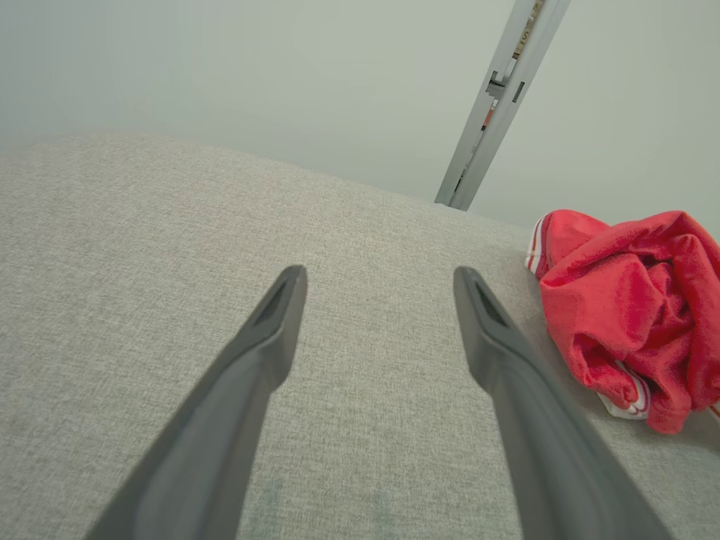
Give the 3D distance separating the spot at pixel x=595, y=383 and the spot at pixel x=475, y=469. (in millimeters) Tell me briefly.
It comes to 91 mm.
the spot at pixel x=11, y=45 further from lens than the spot at pixel x=595, y=383
Yes.
farther from camera: the garment located at x=654, y=322 or the spot at pixel x=669, y=194? Tell me briefly.
My answer is the spot at pixel x=669, y=194.
distance the spot at pixel x=669, y=194 and the garment located at x=654, y=322
(in millimeters) Tell me briefly.
Somewhere around 705 mm.
